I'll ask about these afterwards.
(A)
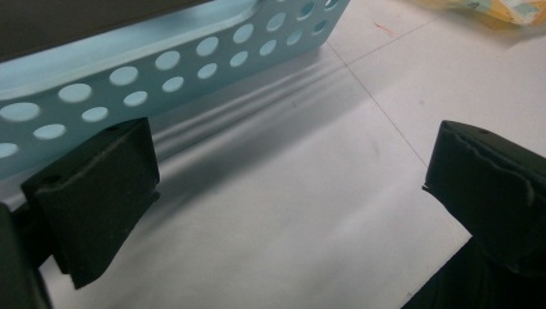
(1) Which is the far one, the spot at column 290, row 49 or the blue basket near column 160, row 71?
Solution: spot at column 290, row 49
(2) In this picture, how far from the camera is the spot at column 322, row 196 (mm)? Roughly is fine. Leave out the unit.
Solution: 128
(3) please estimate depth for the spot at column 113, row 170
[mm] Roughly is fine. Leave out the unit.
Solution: 67
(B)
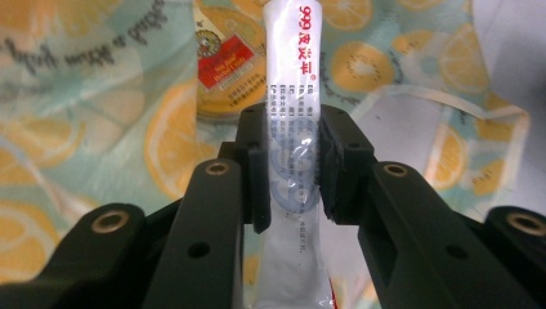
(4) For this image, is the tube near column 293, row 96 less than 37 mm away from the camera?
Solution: no
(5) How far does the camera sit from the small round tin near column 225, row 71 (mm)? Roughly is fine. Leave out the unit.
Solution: 163
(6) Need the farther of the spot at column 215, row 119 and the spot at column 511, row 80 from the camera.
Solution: spot at column 511, row 80
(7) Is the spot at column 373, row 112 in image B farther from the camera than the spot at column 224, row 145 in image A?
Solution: yes
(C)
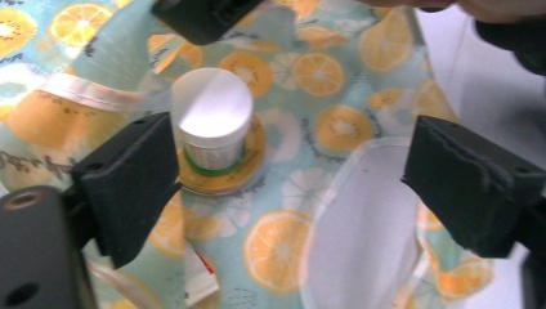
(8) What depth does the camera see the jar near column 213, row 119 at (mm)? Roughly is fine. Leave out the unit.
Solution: 131
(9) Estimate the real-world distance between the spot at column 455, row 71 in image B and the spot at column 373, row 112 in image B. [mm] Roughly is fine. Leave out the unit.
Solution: 72
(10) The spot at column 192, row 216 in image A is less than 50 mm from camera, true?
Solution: no
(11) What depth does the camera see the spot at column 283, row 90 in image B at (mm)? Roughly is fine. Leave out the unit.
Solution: 83
